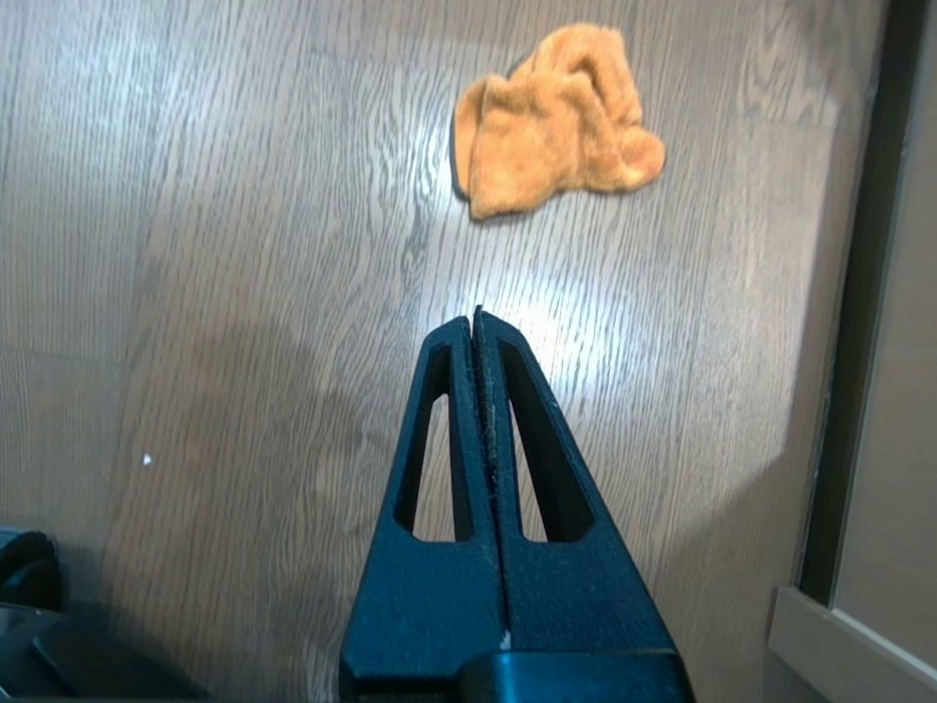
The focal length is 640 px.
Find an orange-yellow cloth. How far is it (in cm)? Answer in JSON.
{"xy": [550, 133], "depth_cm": 53.8}
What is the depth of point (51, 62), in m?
0.573
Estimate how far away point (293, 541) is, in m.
0.581
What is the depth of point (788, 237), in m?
0.569
